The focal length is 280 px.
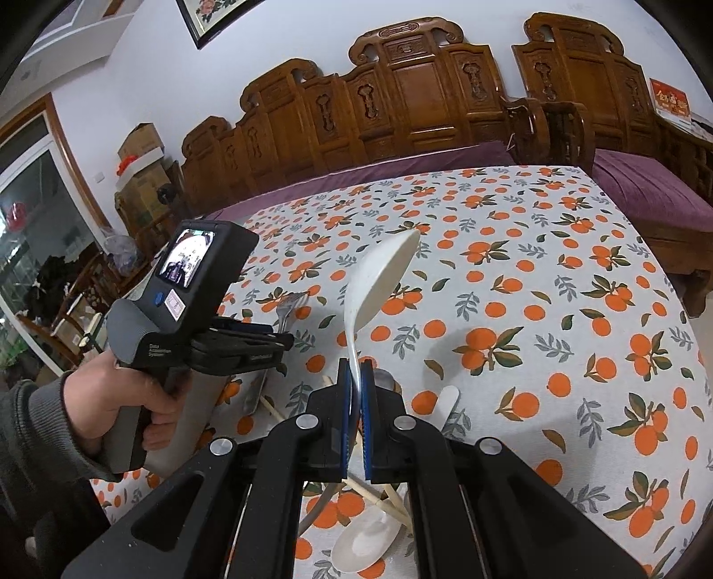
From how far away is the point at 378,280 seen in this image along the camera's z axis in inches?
4.68

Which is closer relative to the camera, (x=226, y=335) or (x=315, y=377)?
(x=226, y=335)

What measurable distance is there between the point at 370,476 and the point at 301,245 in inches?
17.12

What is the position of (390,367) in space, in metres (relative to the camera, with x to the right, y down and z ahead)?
(0.031, 0.058, 0.233)

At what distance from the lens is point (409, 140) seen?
1.027 metres

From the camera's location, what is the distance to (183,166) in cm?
160.1

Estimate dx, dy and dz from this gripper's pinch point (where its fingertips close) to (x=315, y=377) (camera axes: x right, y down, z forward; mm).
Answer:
(-39, 37, 122)

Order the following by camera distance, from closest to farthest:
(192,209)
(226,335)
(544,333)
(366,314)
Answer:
(366,314)
(226,335)
(544,333)
(192,209)

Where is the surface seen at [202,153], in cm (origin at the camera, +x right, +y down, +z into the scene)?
(-104.7, -101.2, 147.5)

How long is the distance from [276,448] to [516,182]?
51.9 centimetres

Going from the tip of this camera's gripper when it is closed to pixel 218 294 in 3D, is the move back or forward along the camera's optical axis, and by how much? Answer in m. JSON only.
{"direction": "forward", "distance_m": 0.033}

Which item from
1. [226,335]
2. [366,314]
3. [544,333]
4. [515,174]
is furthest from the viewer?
[515,174]

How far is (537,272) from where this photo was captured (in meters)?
0.245

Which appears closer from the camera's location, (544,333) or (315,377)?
(544,333)

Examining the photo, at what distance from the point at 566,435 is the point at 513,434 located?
4.2cm

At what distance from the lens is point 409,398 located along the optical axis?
0.205m

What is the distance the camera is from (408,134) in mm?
1015

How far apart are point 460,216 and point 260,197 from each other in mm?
1299

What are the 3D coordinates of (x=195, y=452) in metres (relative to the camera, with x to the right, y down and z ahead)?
(-0.169, 0.160, 0.222)

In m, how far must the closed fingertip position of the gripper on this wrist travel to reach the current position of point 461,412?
0.104

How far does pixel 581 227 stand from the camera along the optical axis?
0.866 feet

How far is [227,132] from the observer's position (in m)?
1.333

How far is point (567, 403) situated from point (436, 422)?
0.342 feet

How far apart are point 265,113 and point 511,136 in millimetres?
1222

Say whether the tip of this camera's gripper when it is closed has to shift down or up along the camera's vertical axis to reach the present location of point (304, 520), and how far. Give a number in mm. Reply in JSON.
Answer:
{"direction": "down", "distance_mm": 121}

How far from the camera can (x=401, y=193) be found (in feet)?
1.630
